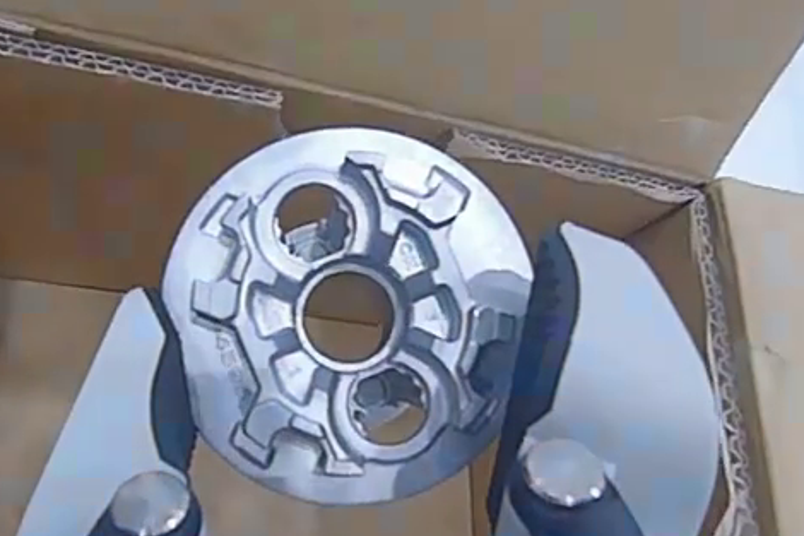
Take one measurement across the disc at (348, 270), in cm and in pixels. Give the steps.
Real span ≈ 5.4 cm
Opposite edges: (302, 500), (378, 129)
Apparent span = sqrt((378 - 302)^2 + (500 - 129)^2) = 379 px
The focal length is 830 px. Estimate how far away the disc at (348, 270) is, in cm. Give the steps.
Distance = focal length * real span / apparent span = 830 * 5.4 / 379 = 11.8 cm
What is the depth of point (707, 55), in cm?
23.1
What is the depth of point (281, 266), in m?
0.115
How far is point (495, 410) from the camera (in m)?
0.115
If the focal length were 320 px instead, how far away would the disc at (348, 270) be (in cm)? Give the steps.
Distance = focal length * real span / apparent span = 320 * 5.4 / 379 = 4.6 cm
